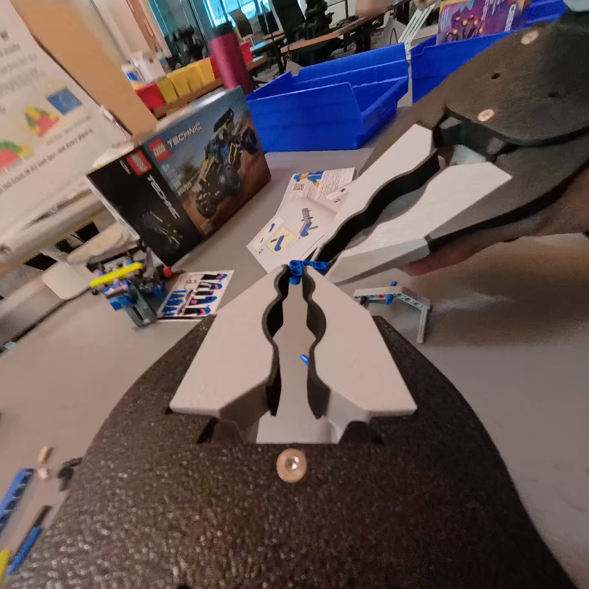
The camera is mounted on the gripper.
From where the picture was taken, the point at (349, 223) is about 6 in away.
Seen from the camera, the point at (447, 304) lies at a depth of 8 in.
The distance between the camera and the point at (320, 170) comes out to 17 in.
From the lens, the point at (557, 252) is about 8 in away.
In camera coordinates, the point at (100, 201) has a depth of 13 in.
Seen from the camera, the point at (511, 297) lies at a depth of 8 in.
Seen from the camera, the point at (551, 276) lies at a depth of 8 in.
